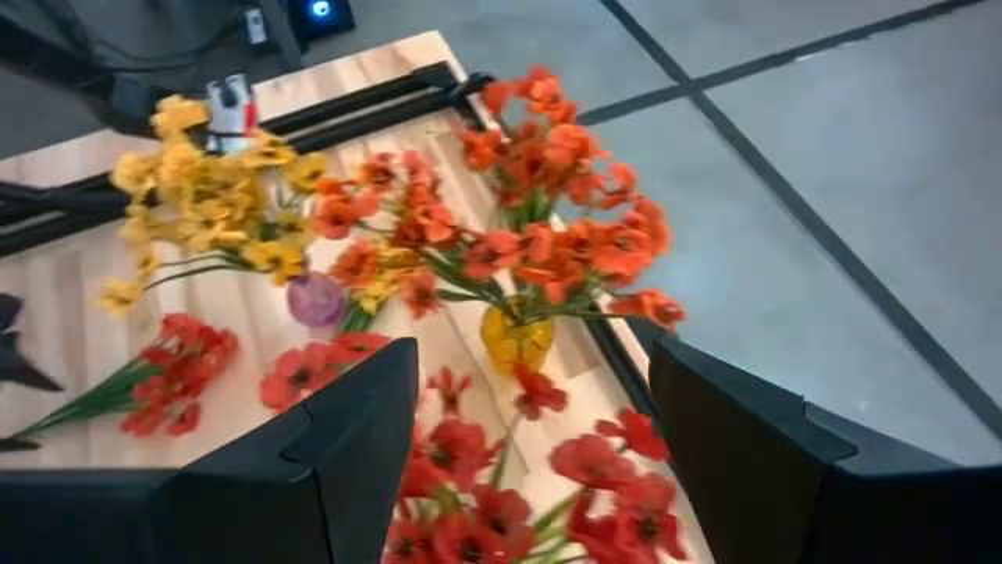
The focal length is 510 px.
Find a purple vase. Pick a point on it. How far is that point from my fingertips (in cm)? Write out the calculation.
Where the fingertips would meet: at (547, 364), depth: about 10.9 cm
Purple vase: at (315, 295), depth: about 53.7 cm
Ahead = object depth - fingertip depth = 53.7 - 10.9 = 42.8 cm
Right of the fingertips: about -20.2 cm
Down from the fingertips: about 0.1 cm
Straight-line distance = sqrt(ahead^2 + right^2 + down^2) = sqrt(42.8^2 + (-20.2)^2 + 0.1^2) = 47.3 cm
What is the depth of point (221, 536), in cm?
3.9
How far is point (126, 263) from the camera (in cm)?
64.4
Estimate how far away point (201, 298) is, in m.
0.615
